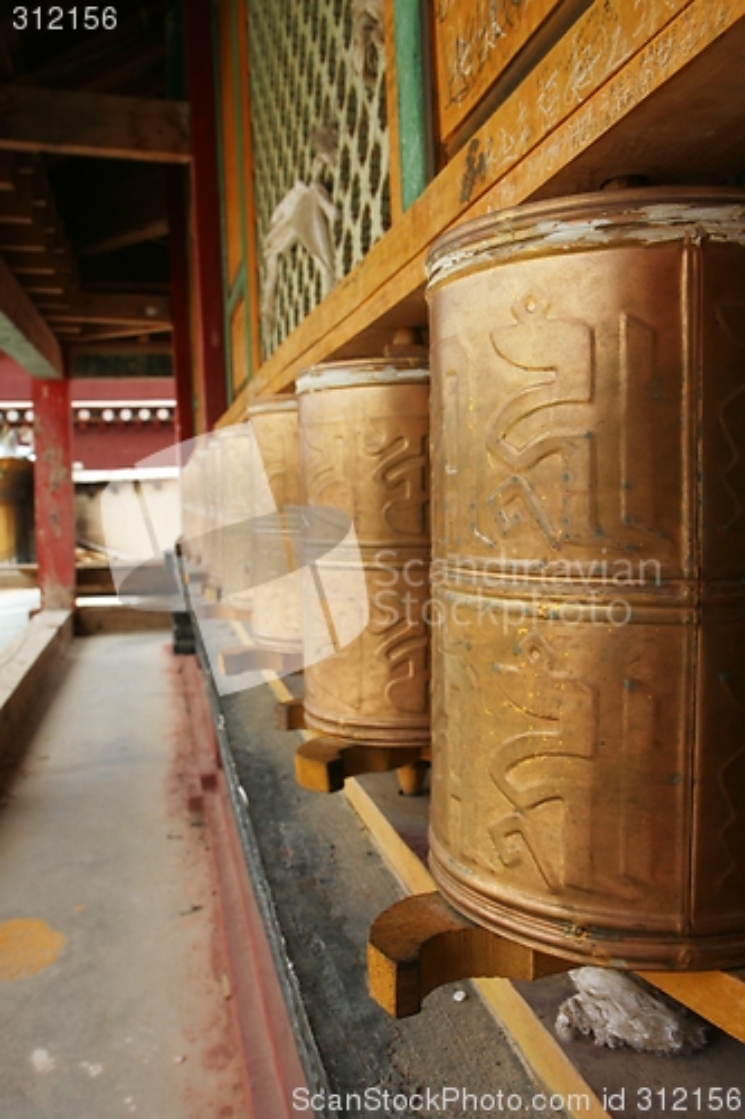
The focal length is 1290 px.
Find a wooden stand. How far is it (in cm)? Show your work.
Pixel: (439, 954)
Edge pixels: (368, 954), (573, 965)
Span in the image = sqrt((573 - 368)^2 + (965 - 954)^2) = 205 px
True span ≈ 25.8 cm
Distance = focal length * true span / span in the image = 1290 * 25.8 / 205 = 162.4 cm
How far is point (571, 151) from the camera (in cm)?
158.4
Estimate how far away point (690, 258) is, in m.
1.487
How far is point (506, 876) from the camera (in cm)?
159.1
